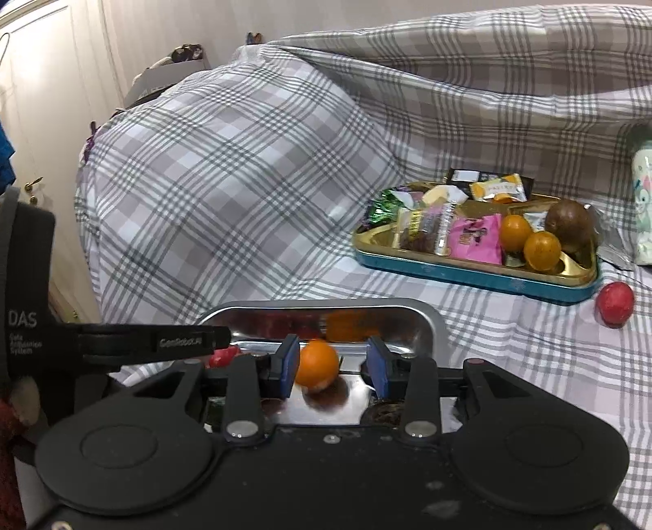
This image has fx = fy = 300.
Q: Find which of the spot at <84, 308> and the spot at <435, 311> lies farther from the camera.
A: The farther one is the spot at <84, 308>.
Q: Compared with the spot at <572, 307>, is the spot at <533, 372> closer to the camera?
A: Yes.
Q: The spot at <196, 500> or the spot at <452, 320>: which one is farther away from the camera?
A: The spot at <452, 320> is deeper.
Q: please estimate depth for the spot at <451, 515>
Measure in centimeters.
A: 3.3 cm.
